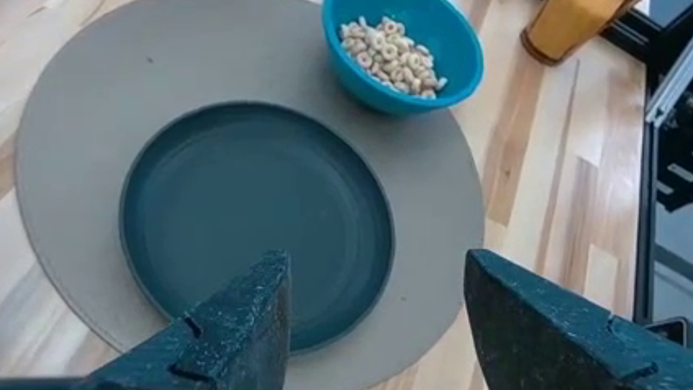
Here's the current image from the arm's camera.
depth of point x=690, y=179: 826 millimetres
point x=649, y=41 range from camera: 717 millimetres
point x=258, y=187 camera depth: 404 millimetres
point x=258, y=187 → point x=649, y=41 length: 604 millimetres
